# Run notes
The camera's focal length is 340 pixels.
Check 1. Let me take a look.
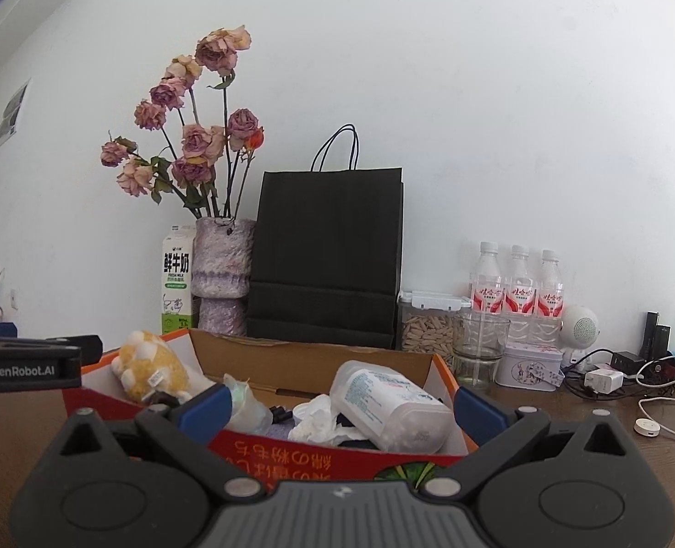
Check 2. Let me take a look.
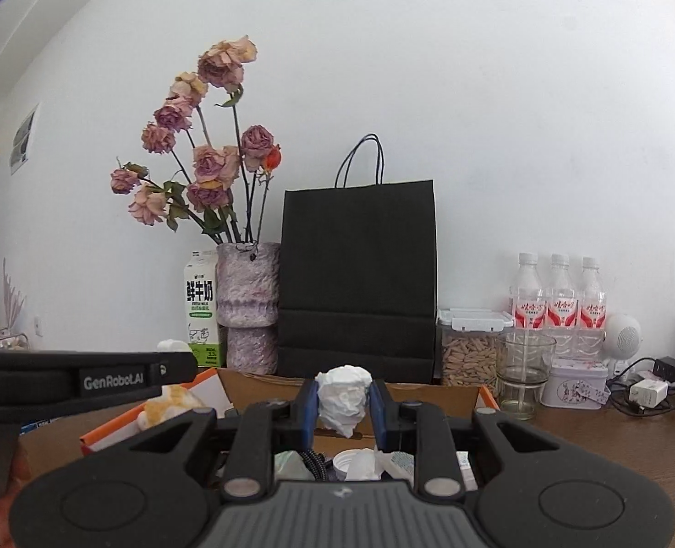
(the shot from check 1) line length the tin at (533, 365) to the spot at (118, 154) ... 86 centimetres.
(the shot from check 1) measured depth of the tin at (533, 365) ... 44 centimetres.
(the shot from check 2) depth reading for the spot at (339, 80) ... 62 centimetres.
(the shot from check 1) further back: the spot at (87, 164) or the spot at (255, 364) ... The spot at (87, 164).
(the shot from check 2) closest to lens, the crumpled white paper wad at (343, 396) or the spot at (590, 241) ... The crumpled white paper wad at (343, 396).
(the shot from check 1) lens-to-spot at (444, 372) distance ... 31 centimetres.
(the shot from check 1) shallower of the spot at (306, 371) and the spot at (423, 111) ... The spot at (306, 371).
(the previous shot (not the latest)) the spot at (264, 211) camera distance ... 58 centimetres.
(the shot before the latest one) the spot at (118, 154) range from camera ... 57 centimetres.
